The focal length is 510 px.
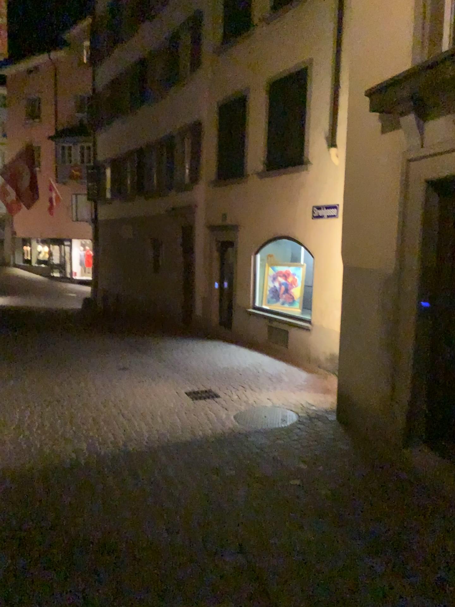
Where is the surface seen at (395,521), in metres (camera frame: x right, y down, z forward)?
(1.10, 1.46, 3.30)

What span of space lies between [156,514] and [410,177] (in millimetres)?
3319

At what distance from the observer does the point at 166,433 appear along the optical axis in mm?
4844

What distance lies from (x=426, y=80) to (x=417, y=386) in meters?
2.50

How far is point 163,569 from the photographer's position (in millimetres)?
2734

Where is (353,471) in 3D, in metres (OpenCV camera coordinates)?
(1.02, 1.41, 4.10)

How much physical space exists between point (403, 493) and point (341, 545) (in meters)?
0.95

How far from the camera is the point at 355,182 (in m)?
4.87

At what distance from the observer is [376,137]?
468 centimetres

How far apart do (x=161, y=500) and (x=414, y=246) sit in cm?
288

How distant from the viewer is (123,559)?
284 centimetres

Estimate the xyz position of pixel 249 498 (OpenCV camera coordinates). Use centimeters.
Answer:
(16, 144, 362)

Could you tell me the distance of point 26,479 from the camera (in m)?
3.87

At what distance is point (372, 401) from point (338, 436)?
49cm

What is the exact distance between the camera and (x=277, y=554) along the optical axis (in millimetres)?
2891

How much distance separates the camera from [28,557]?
2.85 metres

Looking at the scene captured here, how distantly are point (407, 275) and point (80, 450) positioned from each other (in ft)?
10.7

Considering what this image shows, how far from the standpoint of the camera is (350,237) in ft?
16.1
